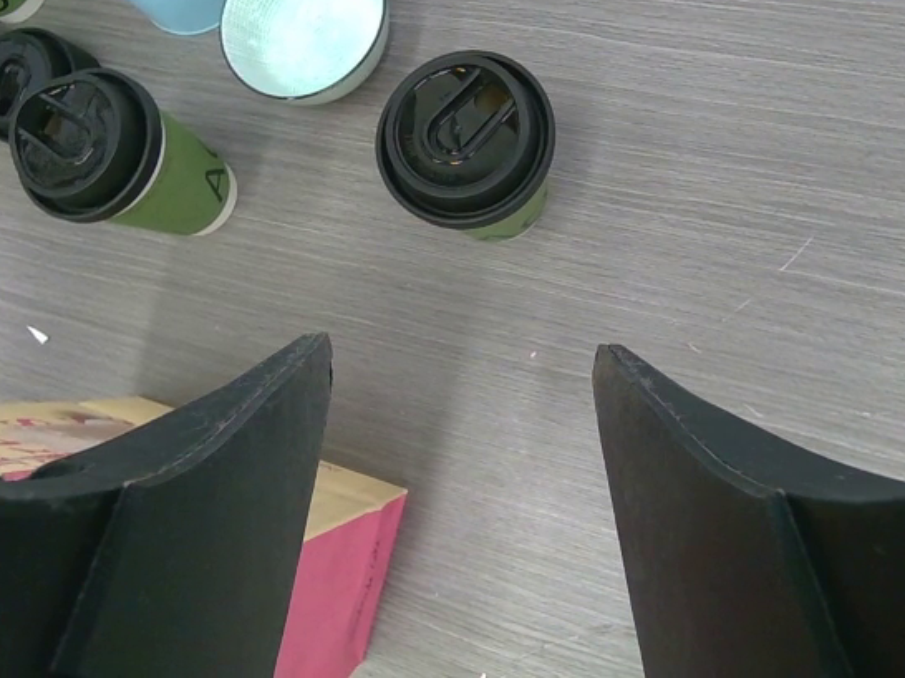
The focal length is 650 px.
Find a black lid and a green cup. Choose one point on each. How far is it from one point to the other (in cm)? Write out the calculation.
Black lid: at (466, 126), depth ≈ 30.6 cm
Green cup: at (98, 154), depth ≈ 34.6 cm
Gap in the image plane ≈ 19.8 cm
Depth gap = 34.6 − 30.6 = 4.0 cm
Straight-line distance = √(gap in the image plane² + depth gap²) = √(19.8² + 4.0²) = 20.2 cm
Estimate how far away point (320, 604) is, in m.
0.304
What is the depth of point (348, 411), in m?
0.422
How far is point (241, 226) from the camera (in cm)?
45.8
